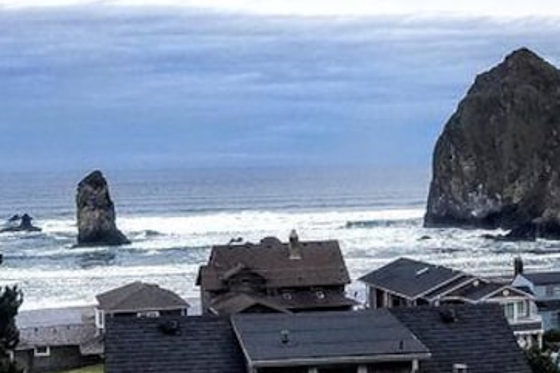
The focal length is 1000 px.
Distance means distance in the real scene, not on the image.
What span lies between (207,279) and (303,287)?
16.7ft

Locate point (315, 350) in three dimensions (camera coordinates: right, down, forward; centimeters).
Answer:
(54, 243, 1488)

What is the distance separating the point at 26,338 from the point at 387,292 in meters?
17.8

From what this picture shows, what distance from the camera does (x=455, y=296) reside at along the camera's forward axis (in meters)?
47.5

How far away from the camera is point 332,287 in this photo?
49184mm

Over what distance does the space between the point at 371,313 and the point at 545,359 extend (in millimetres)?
16496

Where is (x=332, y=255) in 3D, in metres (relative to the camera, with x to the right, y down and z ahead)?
(2.71, 3.52, 51.26)

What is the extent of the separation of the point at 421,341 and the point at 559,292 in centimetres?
3801

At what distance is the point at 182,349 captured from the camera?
15680mm

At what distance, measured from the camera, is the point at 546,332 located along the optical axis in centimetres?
4904

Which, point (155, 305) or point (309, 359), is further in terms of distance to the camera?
point (155, 305)

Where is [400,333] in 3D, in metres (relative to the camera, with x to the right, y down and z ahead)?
(1.88, 2.30, 15.52)

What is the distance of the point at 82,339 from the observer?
47.1 metres

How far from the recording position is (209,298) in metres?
50.0

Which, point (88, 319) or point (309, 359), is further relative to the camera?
point (88, 319)

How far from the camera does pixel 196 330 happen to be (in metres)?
16.1

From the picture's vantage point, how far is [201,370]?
15348 millimetres

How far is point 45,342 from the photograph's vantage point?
46.5 metres

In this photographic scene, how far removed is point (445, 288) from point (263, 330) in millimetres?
33662

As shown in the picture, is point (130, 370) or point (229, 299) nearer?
point (130, 370)

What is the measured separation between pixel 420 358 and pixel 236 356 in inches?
113
